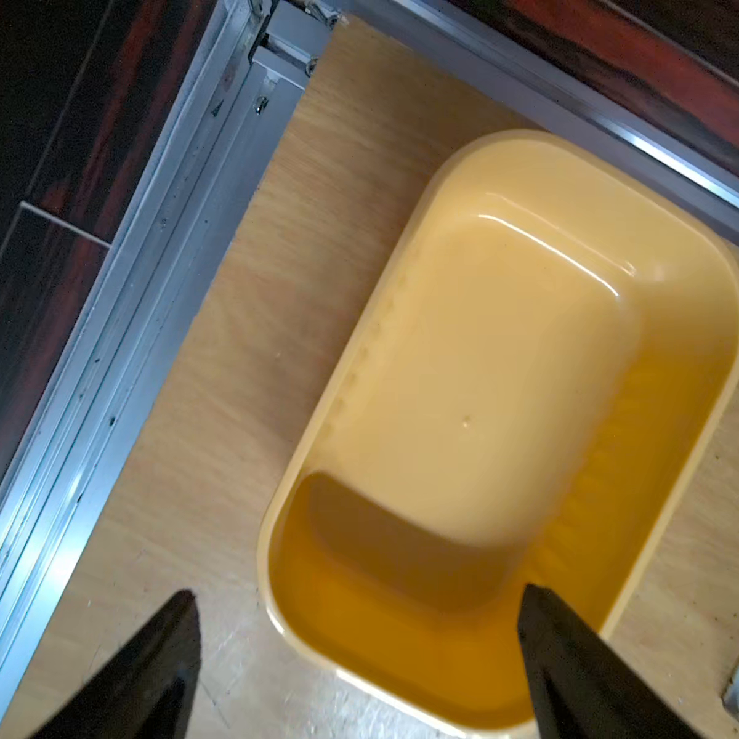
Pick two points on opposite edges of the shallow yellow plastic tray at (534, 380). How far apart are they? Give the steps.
Actual span ≈ 25.0 cm
Edges: (376, 694), (633, 181)
Span in the image = √((633 − 376)² + (694 − 181)²) = 574 px
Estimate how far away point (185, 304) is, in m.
0.252
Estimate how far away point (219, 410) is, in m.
0.248
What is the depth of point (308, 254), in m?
0.248
